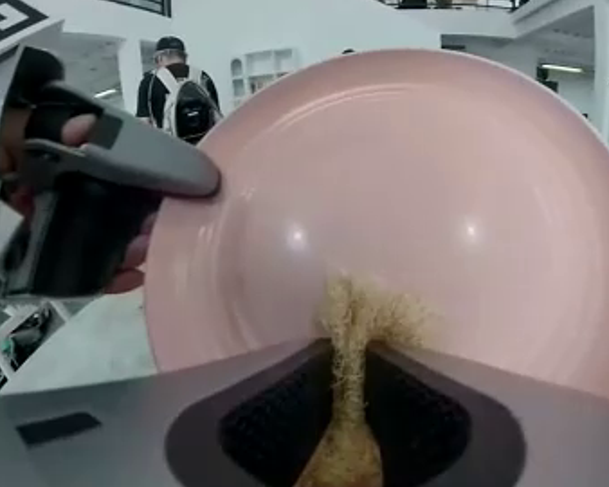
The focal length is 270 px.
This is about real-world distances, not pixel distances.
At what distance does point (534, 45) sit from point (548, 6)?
5.154 feet

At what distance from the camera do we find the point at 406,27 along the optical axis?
2552 millimetres

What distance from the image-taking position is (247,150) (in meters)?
0.181

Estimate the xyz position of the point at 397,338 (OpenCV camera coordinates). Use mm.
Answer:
(38, 41, 108)

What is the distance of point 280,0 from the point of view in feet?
8.772

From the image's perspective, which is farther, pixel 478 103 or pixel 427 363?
pixel 478 103

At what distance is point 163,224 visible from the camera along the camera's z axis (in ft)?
0.560

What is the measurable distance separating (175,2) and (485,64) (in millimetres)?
4872

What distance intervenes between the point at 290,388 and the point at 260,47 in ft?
12.959

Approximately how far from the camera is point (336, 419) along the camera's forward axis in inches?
4.27

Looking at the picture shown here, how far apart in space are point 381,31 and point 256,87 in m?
1.774

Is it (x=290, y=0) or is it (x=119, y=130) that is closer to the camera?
(x=119, y=130)

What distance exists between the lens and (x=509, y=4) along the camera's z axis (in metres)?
2.785

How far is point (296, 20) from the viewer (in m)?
2.765

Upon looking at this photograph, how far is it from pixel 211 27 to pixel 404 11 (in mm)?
3099

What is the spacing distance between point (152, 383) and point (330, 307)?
70 mm

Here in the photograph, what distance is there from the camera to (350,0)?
2520 mm

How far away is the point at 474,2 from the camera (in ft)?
9.859

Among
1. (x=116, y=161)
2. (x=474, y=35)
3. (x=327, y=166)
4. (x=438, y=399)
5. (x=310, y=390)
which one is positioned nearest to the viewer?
(x=438, y=399)

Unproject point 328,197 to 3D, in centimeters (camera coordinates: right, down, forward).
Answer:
(1.5, -2.8, 16.6)

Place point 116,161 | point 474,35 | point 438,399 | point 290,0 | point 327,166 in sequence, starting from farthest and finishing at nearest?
point 474,35
point 290,0
point 327,166
point 116,161
point 438,399

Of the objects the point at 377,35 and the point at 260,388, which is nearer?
the point at 260,388

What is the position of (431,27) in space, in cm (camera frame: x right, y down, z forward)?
(149.9, -265.8, 248.3)
